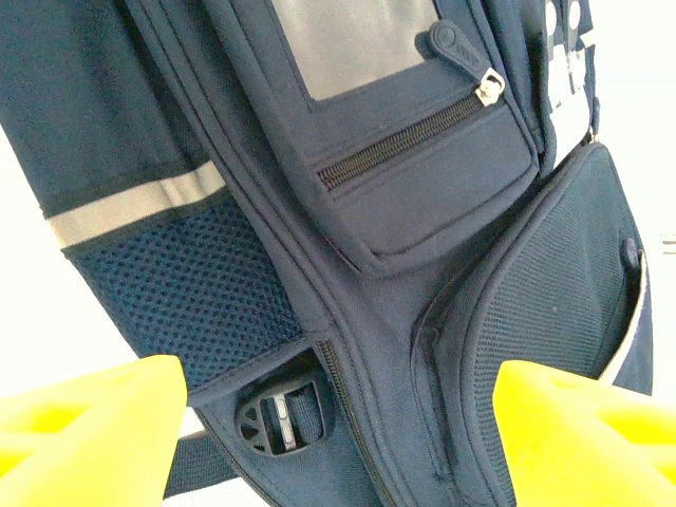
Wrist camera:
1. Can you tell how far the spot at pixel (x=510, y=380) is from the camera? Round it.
That's 9 centimetres.
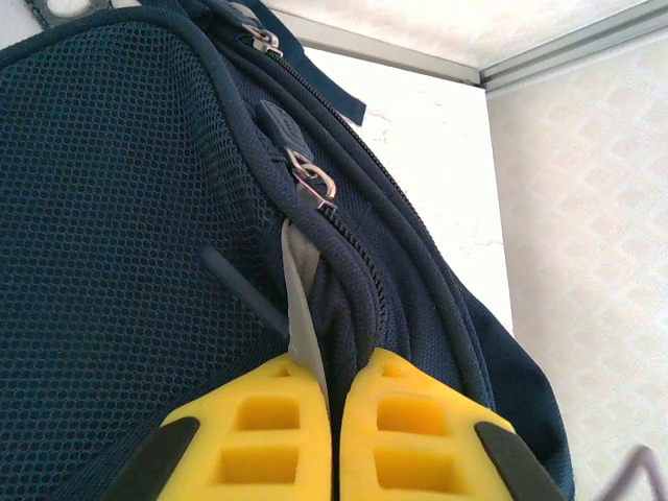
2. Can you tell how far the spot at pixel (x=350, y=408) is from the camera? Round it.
That's 7 centimetres.
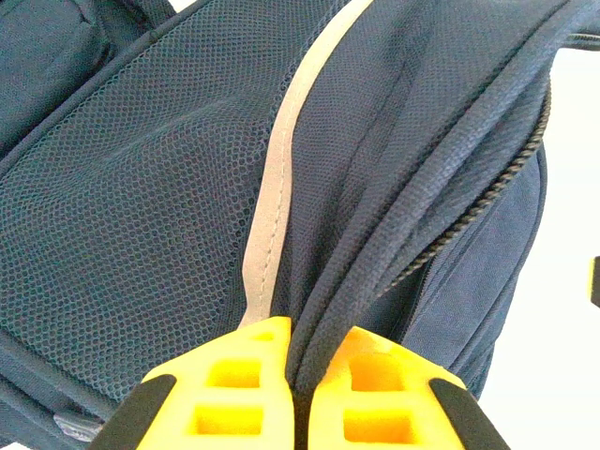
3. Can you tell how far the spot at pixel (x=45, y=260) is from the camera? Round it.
That's 13 centimetres.
